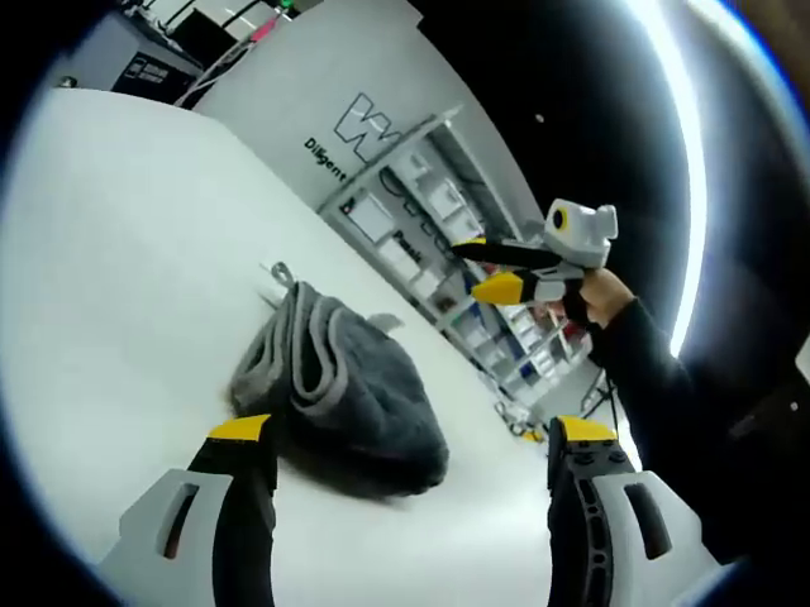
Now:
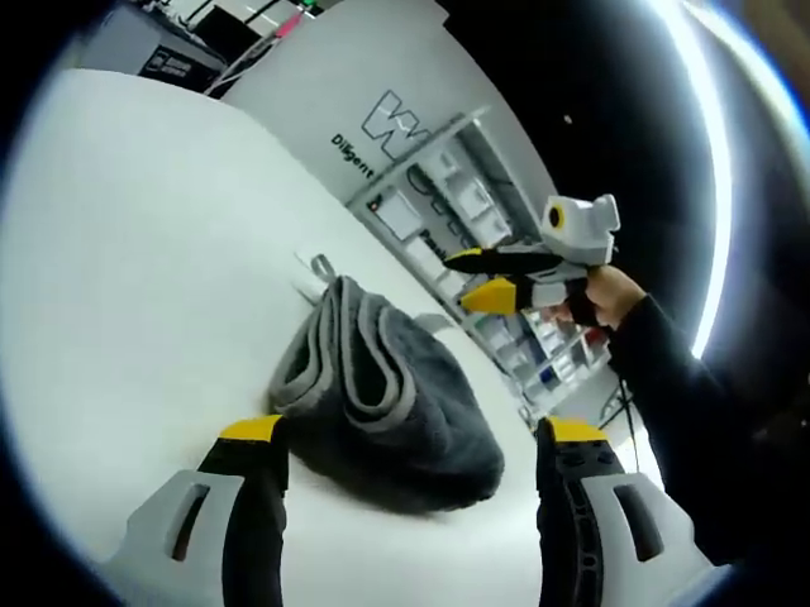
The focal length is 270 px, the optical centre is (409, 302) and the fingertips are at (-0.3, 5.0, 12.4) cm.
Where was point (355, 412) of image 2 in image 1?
[299, 399]
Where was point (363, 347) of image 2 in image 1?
[310, 343]
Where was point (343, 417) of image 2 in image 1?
[290, 404]
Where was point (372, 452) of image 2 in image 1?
[316, 434]
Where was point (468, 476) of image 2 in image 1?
[410, 460]
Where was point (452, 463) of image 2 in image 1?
[390, 447]
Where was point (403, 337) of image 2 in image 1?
[352, 335]
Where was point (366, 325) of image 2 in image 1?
[316, 325]
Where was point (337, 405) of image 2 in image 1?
[286, 394]
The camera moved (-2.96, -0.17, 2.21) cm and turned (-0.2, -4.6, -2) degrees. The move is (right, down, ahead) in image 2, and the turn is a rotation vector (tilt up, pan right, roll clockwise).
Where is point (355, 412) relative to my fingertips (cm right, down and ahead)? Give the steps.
Same point in image 1: (299, 399)
Lens distortion: too large to triangulate
Estimated depth ≈ 13.3 cm
Right of the camera ≈ -2.9 cm
Down from the camera ≈ 5.8 cm
Offset = (right, down, depth) − fingertips = (-2.9, 5.8, 13.3) − (-0.3, 5.0, 12.4) = (-2.6, 0.8, 0.9) cm
Between the fingers? maybe
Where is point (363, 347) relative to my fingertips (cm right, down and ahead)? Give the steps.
Same point in image 1: (310, 343)
Lens distortion: too large to triangulate
Estimated depth ≈ 18.1 cm
Right of the camera = (x − centre x) × depth ÷ focal length = (363 − 409) × 18.1 ÷ 270 = -3.1 cm
Down from the camera = (y − centre y) × depth ÷ focal length = (347 − 302) × 18.1 ÷ 270 = 3.0 cm
Offset = (right, down, depth) − fingertips = (-3.1, 3.0, 18.1) − (-0.3, 5.0, 12.4) = (-2.8, -2.0, 5.7) cm
Between the fingers? no
